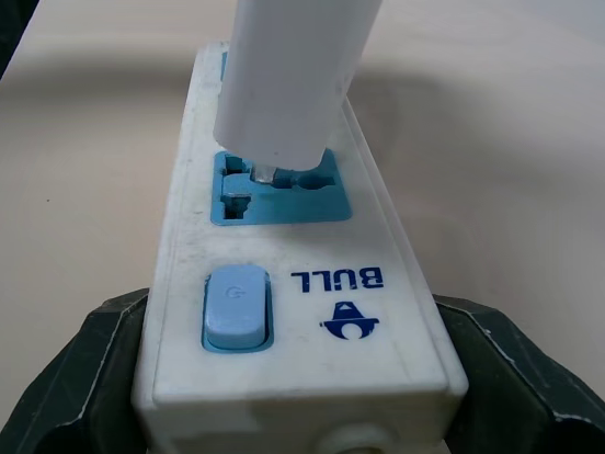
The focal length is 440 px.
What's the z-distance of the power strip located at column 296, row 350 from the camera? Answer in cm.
About 7.1 centimeters from the camera.
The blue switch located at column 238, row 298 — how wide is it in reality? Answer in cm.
roughly 1.1 centimeters
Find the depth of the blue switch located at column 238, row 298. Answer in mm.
About 74 millimeters from the camera.
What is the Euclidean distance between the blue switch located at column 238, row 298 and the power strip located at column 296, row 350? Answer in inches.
It's about 0.5 inches.
